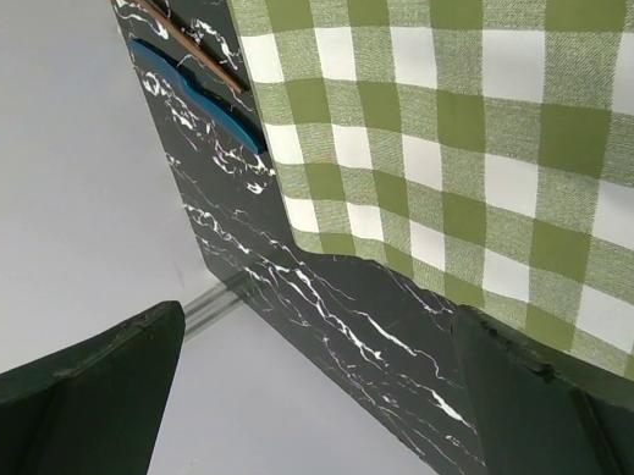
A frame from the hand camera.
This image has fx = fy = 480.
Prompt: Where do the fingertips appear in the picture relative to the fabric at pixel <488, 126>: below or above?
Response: Below.

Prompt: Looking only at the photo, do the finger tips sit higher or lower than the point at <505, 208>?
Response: Lower.

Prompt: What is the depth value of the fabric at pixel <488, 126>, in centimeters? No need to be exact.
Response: ~20 cm.

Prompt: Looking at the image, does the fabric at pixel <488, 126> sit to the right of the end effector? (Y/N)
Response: Y.

